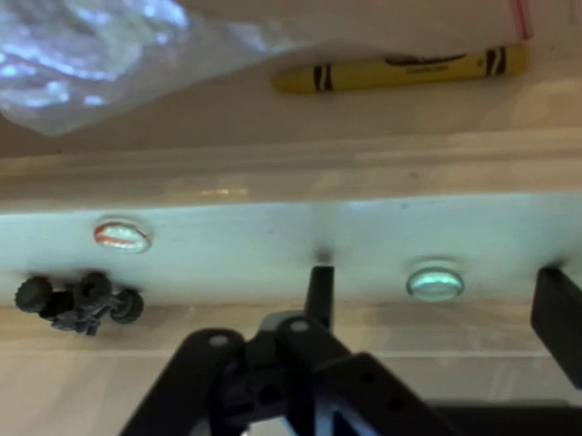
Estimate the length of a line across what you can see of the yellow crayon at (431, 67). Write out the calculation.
Real span ≈ 9.1 cm
Edge pixels: (272, 84), (528, 58)
Span in pixels = sqrt((528 - 272)^2 + (84 - 58)^2) = 257 px
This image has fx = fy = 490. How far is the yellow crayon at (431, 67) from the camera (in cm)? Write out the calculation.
Distance from the camera = focal length * real span / span in pixels = 490 * 9.1 / 257 = 17.4 cm
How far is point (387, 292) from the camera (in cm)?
18.0
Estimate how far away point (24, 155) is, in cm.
19.5
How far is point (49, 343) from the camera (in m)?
0.211
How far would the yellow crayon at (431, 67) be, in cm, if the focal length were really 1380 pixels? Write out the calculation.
Distance from the camera = focal length * real span / span in pixels = 1380 * 9.1 / 257 = 48.9 cm
